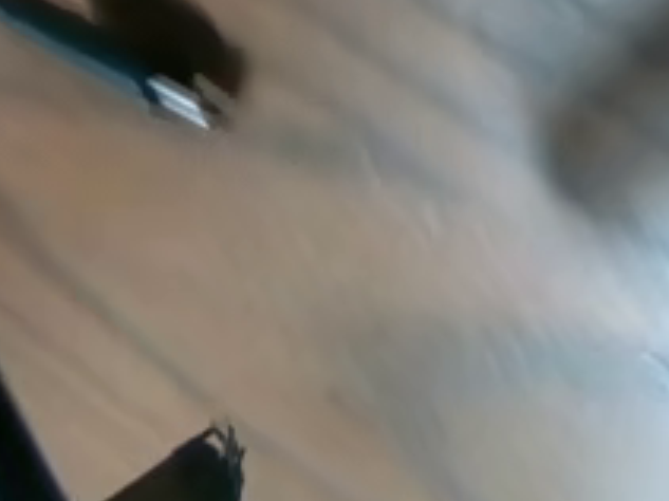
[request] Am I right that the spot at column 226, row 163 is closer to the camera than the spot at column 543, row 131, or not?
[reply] Nope.
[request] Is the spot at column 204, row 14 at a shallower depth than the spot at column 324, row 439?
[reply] Yep.
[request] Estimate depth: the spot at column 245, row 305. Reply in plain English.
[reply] Approximately 16.2 cm.
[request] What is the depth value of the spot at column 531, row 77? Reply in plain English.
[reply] The spot at column 531, row 77 sits about 10.7 cm away.
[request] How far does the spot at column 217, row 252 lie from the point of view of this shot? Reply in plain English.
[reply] Around 15.9 cm.
